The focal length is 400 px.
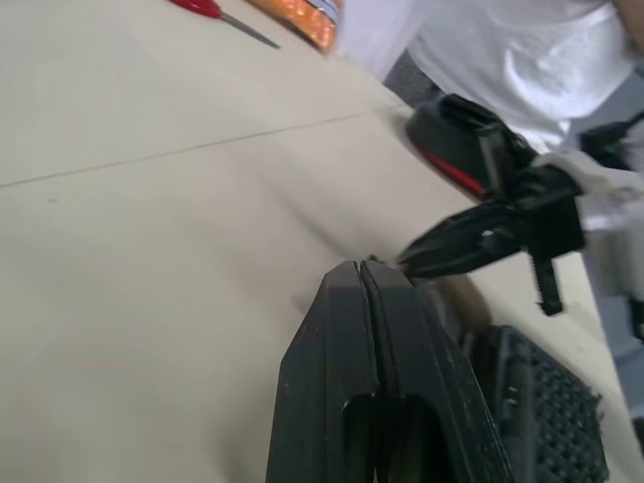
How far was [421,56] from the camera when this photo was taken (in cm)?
84.3

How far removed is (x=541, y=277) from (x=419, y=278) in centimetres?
7.0

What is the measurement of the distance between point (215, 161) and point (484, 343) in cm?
22.2

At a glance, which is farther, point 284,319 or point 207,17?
point 207,17

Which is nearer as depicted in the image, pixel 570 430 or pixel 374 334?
pixel 374 334

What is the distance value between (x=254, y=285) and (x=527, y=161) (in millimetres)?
181

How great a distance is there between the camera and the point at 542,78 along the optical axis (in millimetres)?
743

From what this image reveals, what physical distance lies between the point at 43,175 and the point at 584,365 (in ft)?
1.418

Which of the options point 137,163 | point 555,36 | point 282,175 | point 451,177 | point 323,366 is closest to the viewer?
point 323,366

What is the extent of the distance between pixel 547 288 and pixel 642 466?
19.3cm

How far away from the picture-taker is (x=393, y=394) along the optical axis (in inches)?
2.26

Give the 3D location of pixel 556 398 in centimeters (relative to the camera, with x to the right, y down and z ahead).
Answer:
(15.4, 10.0, 25.6)

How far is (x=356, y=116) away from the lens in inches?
19.82

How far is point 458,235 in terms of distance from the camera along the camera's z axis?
0.226 meters

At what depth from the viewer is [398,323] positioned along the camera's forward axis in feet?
0.220

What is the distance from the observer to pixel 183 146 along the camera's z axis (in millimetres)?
254

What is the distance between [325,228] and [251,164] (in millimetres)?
71

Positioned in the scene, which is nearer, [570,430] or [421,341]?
[421,341]

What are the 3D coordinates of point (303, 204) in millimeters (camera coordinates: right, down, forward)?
(-13, -29, 280)

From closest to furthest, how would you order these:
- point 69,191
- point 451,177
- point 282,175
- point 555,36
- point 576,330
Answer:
point 69,191 → point 282,175 → point 576,330 → point 451,177 → point 555,36

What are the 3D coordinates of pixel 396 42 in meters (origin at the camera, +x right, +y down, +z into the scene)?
(0.166, -0.452, 0.864)

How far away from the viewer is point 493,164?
0.243 meters

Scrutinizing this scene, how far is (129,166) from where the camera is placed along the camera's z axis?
0.216 m
